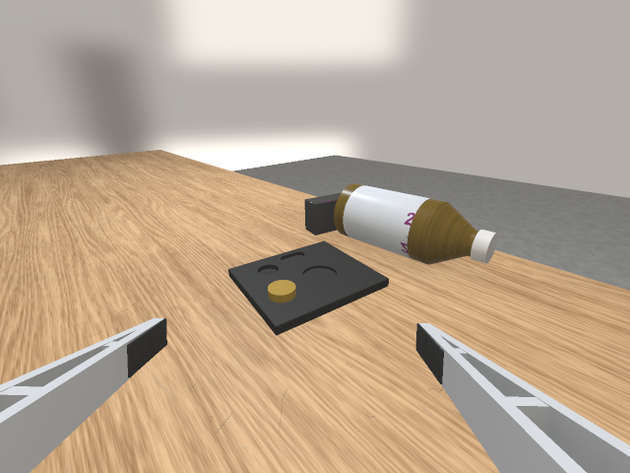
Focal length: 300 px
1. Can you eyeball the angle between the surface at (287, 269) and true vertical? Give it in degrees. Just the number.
90
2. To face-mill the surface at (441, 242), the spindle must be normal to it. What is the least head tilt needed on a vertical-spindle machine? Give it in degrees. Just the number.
86
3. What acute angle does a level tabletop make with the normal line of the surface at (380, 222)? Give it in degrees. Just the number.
15
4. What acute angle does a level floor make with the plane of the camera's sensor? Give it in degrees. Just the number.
67
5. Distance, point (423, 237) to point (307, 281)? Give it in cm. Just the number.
11.9
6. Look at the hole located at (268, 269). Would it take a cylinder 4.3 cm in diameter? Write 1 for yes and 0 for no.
0
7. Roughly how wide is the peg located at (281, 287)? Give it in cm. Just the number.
2.4
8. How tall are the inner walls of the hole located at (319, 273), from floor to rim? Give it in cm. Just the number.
0.3
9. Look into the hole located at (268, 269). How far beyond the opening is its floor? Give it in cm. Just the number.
0.5
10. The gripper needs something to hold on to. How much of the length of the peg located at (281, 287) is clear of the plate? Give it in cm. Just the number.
0.8
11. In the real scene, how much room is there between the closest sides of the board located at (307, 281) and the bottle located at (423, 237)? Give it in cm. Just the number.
2.5
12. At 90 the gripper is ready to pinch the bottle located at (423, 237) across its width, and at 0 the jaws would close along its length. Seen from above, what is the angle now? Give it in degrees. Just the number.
44
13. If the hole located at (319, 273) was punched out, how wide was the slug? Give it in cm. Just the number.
3.4
